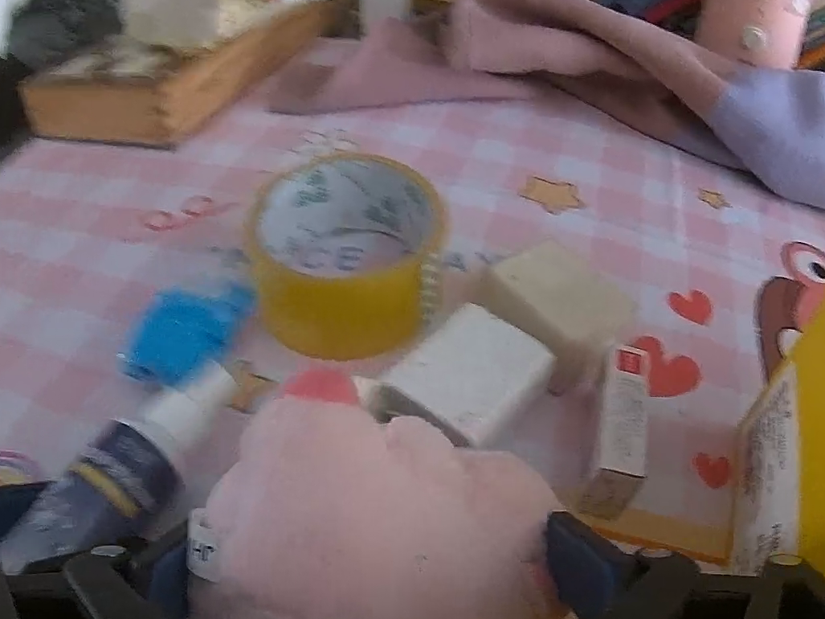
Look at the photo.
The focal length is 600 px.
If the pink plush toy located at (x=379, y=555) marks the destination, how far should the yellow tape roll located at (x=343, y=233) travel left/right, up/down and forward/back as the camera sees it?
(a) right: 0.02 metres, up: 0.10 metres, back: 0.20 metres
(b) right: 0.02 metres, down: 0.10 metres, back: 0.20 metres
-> b
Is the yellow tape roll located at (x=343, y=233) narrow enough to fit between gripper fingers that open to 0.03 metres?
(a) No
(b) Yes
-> a
